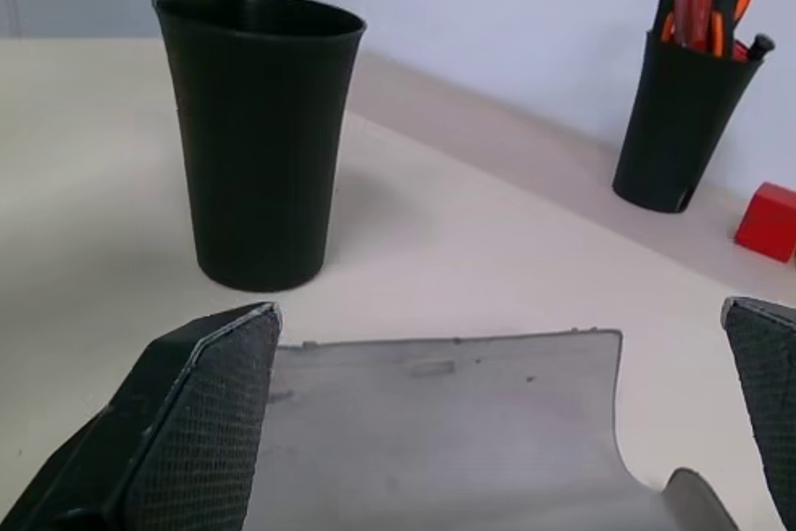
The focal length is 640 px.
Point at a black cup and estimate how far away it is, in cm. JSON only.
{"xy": [670, 144], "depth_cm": 46.2}
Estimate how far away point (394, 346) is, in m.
0.21
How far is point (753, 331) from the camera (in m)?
0.09
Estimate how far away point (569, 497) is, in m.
0.21
